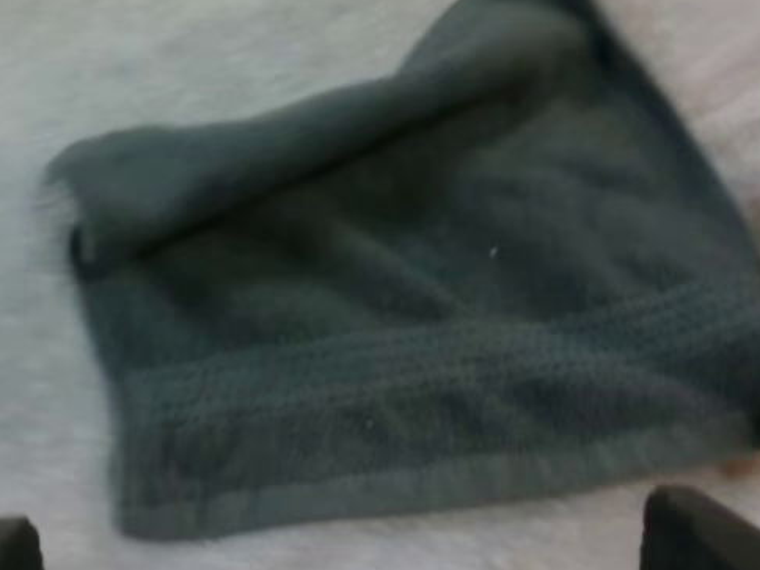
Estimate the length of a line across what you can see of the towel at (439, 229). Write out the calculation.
Actual size ≈ 27.2 cm
Edge pixels: (82, 301), (716, 174)
Apparent size = √((716 - 82)² + (301 - 174)²) = 647 px
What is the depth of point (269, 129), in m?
0.380
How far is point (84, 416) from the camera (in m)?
0.327
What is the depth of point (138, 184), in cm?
36.4
